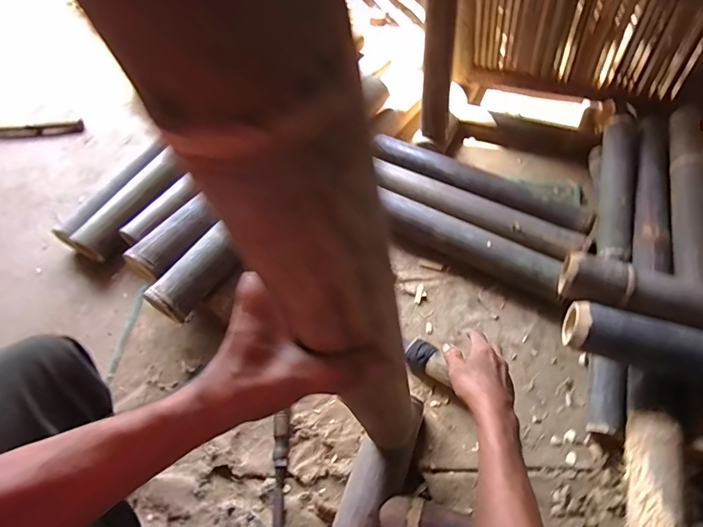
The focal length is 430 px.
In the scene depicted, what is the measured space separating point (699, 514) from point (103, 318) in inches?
42.65

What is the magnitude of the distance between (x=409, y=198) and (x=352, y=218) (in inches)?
29.44

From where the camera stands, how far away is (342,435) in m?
0.712

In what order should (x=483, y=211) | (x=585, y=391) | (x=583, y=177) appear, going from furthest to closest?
(x=583, y=177), (x=483, y=211), (x=585, y=391)

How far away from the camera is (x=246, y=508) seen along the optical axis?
66.4 centimetres

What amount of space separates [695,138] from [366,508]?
892 mm

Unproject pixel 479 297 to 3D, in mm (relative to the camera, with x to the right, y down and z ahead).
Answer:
(255, 67, 820)

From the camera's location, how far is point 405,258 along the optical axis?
90.6 cm

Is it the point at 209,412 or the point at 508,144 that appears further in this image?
the point at 508,144

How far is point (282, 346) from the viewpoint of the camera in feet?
0.897

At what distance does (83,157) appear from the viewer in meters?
1.220

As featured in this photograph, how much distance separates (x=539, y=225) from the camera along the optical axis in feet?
2.632

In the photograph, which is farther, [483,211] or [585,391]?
[483,211]

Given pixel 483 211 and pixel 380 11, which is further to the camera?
pixel 380 11

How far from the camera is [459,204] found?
879mm

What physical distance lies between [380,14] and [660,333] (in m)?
1.888

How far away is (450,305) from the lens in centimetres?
82.2

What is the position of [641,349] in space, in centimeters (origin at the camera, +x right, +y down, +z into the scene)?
(38.6, 11.5, 53.2)

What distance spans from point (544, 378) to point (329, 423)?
378mm

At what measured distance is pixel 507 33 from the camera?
0.987 meters

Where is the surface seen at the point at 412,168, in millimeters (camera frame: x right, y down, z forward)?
(142, -216, 953)

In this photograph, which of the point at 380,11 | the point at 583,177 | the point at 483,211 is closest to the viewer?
the point at 483,211

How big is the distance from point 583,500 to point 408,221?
1.815 feet
